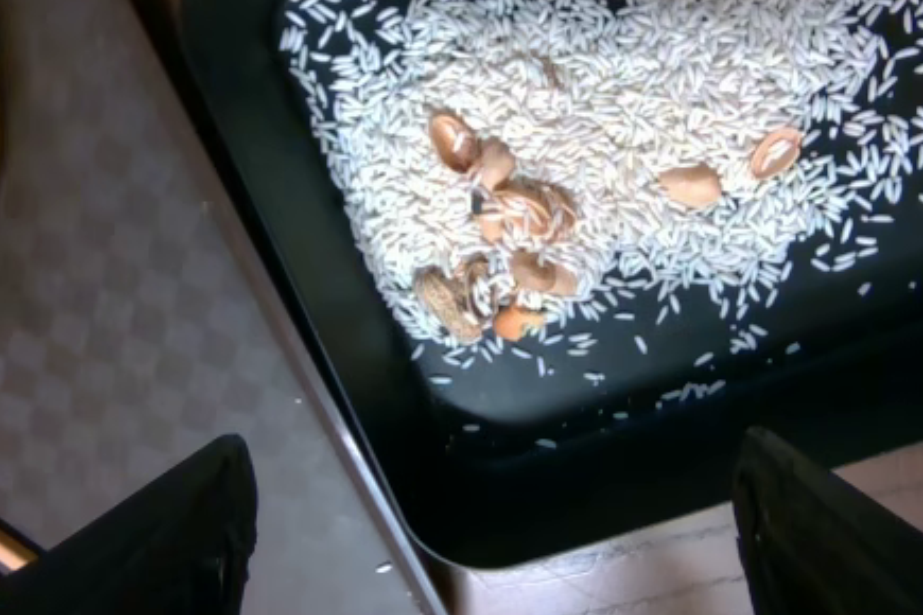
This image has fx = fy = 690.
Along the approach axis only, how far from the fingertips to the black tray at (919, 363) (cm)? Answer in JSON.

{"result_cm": 10.3}

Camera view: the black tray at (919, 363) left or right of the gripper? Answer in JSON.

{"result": "right"}

